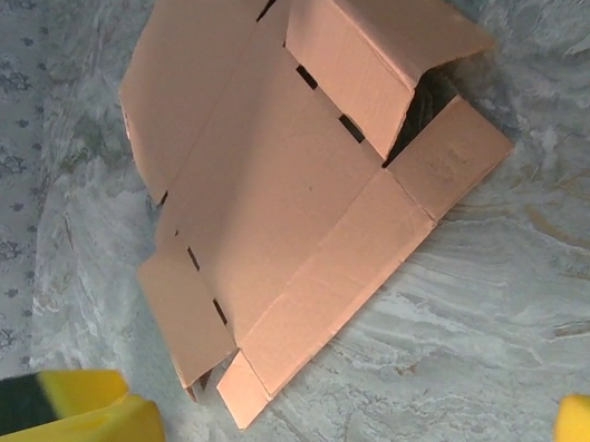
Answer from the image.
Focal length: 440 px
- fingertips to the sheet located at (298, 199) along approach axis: 15.4 cm
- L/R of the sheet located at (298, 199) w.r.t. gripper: left
